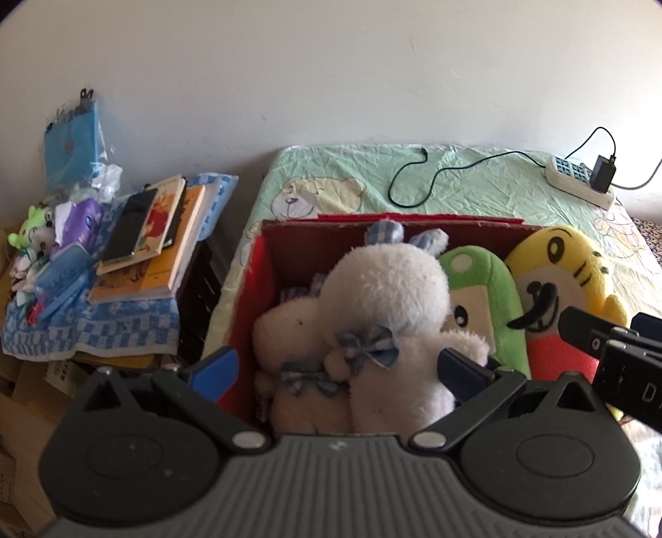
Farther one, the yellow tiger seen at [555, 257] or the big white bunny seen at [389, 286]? yellow tiger
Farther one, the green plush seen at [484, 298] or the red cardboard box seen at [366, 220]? red cardboard box
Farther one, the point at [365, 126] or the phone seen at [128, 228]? point at [365, 126]
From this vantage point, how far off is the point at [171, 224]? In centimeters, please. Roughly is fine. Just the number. 46
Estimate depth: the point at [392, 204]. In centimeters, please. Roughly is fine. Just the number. 48
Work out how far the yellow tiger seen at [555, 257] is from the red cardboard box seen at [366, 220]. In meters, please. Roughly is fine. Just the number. 0.16
